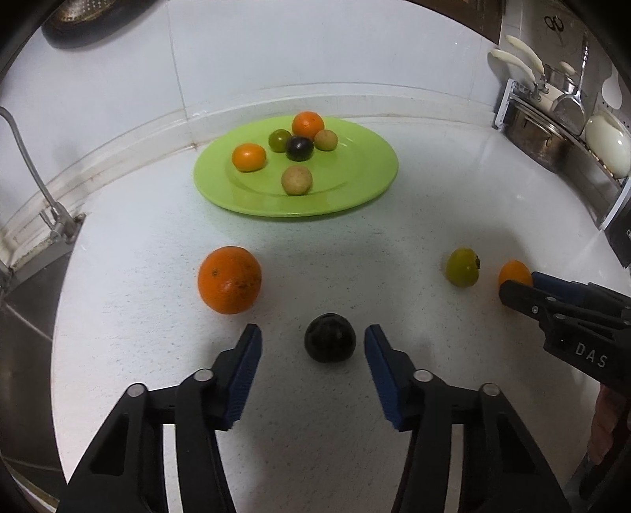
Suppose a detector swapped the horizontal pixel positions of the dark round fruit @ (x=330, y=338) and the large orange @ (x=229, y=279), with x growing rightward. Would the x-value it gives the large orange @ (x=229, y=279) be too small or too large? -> too large
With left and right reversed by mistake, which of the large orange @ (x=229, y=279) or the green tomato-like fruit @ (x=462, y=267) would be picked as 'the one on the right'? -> the large orange
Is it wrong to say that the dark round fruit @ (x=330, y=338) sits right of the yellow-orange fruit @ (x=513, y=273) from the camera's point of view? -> yes
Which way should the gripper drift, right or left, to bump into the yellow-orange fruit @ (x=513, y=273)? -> right
